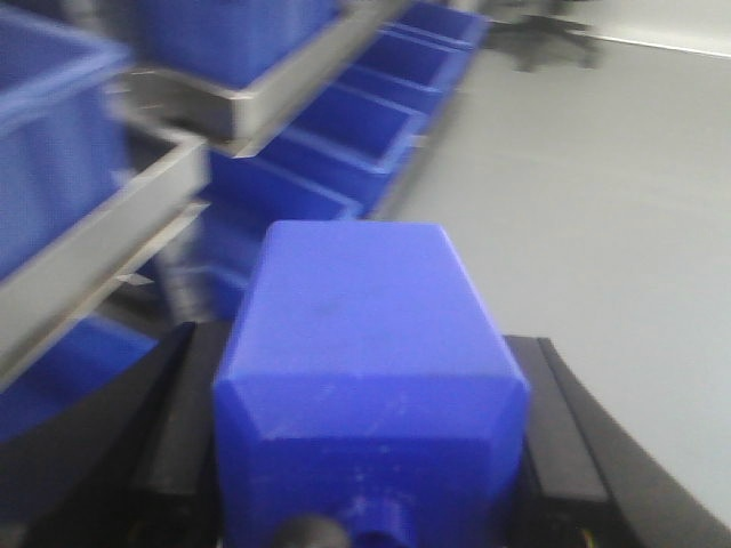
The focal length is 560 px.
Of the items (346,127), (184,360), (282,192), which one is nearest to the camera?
(184,360)

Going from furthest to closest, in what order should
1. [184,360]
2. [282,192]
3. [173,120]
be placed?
1. [282,192]
2. [173,120]
3. [184,360]

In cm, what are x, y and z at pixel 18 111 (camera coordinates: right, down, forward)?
(-24.8, -10.1, 42.2)

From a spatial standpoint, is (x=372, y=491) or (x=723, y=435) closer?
(x=372, y=491)

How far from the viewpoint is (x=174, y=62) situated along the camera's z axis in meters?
0.813

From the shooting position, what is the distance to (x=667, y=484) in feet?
0.249

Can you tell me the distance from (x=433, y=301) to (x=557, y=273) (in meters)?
1.608

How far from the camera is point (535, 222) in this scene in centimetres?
178.9

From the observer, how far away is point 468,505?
80 millimetres

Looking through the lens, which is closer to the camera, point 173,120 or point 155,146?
point 155,146

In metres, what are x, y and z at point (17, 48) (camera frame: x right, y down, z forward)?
(-0.317, -0.188, 0.537)

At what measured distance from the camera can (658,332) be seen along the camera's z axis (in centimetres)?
142.6

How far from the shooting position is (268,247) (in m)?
0.128

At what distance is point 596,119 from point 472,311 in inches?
97.17

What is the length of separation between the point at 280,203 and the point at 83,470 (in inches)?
45.29

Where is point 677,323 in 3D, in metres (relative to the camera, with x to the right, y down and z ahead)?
(0.837, 0.198, 1.448)

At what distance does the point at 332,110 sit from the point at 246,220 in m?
0.418

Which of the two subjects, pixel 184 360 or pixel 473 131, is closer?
pixel 184 360

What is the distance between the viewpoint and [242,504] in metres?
0.080

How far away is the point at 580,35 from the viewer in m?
2.998

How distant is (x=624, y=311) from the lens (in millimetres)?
1485

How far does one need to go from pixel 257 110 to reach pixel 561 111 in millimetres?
1851

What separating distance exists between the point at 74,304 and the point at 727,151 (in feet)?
7.522
